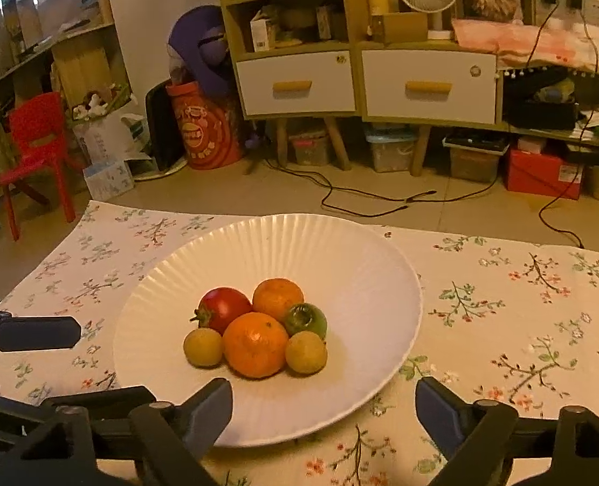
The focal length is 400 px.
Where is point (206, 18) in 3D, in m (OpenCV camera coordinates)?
(-0.323, -0.776, 1.197)

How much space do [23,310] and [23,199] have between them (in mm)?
1837

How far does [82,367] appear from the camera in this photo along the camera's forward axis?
0.294 m

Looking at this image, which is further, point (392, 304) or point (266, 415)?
point (392, 304)

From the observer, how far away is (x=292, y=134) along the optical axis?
4.246ft

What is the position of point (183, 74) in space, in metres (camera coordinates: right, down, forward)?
(-0.432, -0.633, 1.359)

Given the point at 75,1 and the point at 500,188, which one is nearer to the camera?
the point at 500,188

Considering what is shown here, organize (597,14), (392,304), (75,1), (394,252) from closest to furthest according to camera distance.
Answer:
1. (392,304)
2. (394,252)
3. (597,14)
4. (75,1)

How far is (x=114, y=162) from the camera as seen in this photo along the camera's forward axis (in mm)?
1464

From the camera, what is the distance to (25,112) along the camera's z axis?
1.382 meters

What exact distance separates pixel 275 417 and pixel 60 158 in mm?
1575

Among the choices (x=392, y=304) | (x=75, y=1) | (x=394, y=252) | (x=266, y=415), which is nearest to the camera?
(x=266, y=415)

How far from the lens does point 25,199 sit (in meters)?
1.752

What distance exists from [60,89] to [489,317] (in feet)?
6.169

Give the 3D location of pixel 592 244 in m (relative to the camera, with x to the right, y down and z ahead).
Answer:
(0.719, -0.019, 0.798)

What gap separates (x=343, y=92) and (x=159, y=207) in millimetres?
701

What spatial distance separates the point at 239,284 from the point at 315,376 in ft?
0.378

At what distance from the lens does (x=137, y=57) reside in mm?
1609

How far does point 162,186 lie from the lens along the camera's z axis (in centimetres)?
144.1

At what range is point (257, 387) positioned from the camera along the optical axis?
0.787ft

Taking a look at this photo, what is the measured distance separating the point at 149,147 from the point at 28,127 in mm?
585

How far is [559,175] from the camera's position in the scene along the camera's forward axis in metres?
0.944
